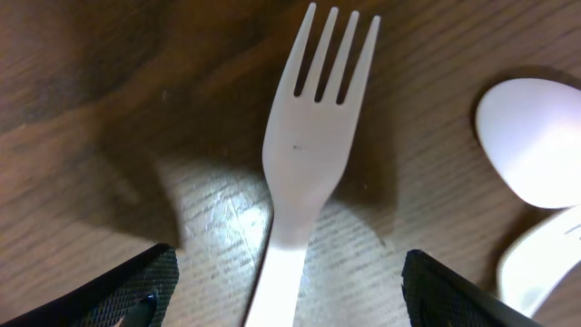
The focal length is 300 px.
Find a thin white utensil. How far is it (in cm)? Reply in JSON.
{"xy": [311, 126], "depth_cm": 9.2}
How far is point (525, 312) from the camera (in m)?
0.12
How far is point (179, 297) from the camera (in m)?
0.11
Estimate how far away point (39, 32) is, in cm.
7.9
